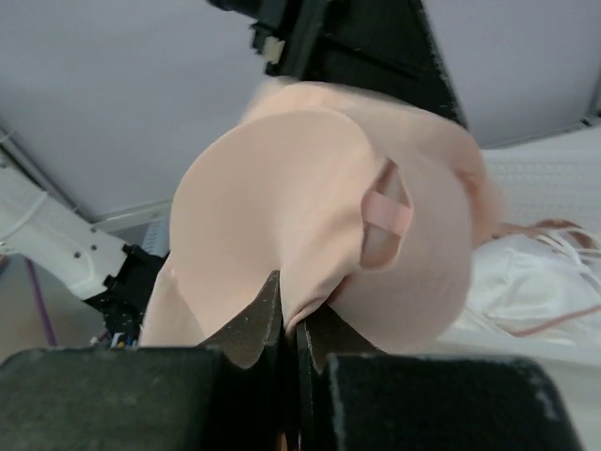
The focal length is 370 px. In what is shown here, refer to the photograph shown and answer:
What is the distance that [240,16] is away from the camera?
52.6 centimetres

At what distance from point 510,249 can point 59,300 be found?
27.26 inches

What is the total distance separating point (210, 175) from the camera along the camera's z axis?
0.142 meters

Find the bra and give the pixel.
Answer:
[310, 207]

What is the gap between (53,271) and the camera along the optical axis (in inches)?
15.14

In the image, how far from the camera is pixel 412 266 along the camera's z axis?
11.4cm

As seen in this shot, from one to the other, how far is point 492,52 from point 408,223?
1.995 ft

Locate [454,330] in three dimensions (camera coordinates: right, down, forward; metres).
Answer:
(0.142, 0.094, 0.337)

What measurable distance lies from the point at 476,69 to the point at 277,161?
607mm

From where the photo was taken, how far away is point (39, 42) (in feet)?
1.749

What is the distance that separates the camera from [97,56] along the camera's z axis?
55.1cm

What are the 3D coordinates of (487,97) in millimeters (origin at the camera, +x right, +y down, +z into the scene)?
(323, -226, 629)

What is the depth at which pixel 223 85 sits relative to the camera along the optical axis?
1.956 feet

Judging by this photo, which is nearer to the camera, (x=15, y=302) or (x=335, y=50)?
(x=335, y=50)

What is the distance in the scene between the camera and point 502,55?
0.582m

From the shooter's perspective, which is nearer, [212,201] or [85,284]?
[212,201]

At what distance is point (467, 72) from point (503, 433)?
2.235ft

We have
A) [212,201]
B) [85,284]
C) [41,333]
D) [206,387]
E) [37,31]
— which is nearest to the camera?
[206,387]
